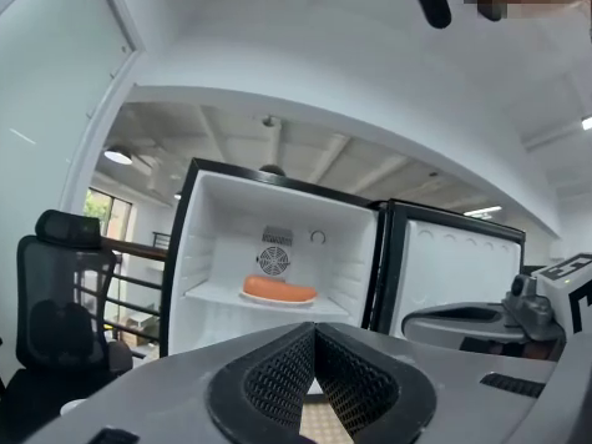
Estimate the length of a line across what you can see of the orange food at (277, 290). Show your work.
Physical span ~ 15.9 cm
Opposite edges: (244, 283), (313, 298)
Span in pixels = sqrt((313 - 244)**2 + (298 - 283)**2) = 71 px
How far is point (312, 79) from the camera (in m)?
1.236
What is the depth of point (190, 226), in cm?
31.2
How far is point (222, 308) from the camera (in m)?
0.490
